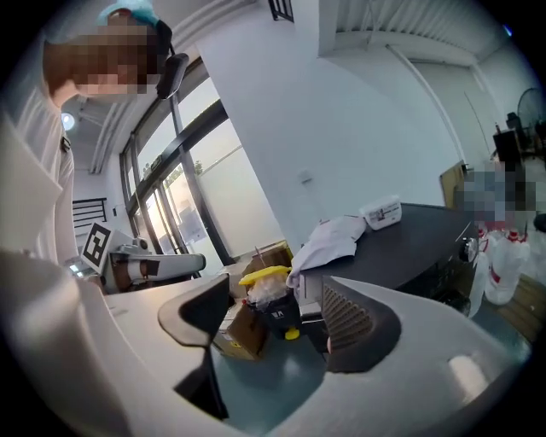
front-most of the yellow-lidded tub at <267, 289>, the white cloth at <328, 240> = the white cloth
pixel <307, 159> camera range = 0.988 meters
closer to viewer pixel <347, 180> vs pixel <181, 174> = pixel <347, 180>
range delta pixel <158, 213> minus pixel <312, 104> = 0.980 meters
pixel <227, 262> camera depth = 1.628 meters
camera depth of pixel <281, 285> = 0.869 meters
